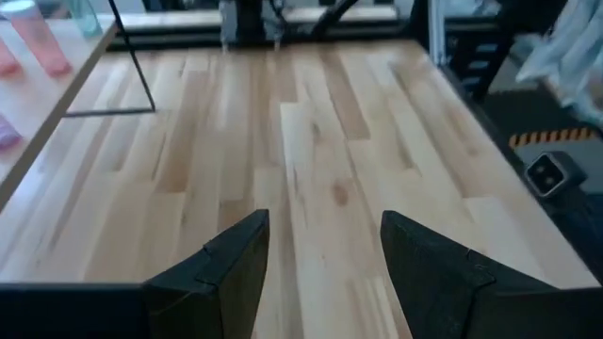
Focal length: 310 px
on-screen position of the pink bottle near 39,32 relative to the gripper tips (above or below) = above
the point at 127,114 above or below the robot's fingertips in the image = above
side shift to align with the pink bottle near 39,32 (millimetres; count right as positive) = -257
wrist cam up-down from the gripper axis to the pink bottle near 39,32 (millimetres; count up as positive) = 82
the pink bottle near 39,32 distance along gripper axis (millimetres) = 211
